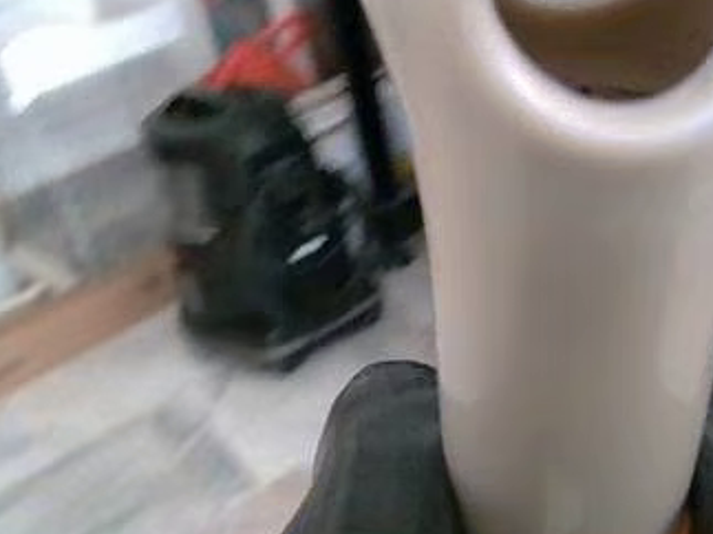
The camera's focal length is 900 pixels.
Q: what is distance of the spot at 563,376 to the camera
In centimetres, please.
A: 6.1 cm.
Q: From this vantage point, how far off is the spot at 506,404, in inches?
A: 2.5 in.
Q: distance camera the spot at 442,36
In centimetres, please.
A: 8.0 cm.
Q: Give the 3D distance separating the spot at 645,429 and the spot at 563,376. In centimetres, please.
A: 0.8 cm.
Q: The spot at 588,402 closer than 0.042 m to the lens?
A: No.
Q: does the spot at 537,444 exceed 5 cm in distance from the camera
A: Yes.
